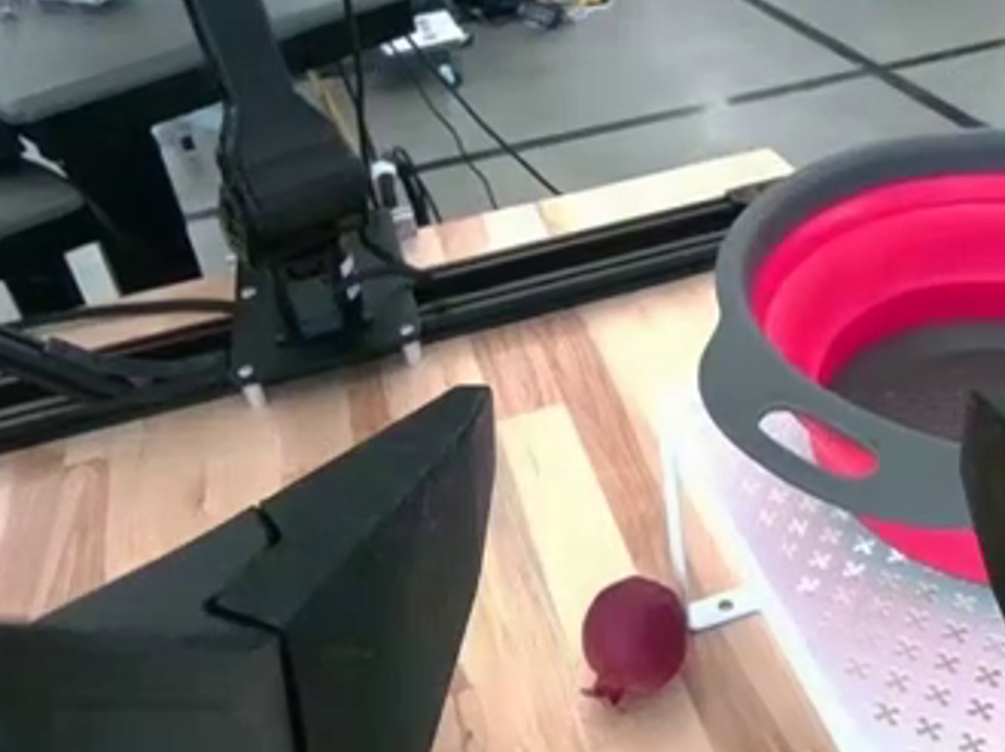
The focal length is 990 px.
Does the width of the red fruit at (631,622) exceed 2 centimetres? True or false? true
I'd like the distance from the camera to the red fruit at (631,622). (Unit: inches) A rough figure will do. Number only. 17
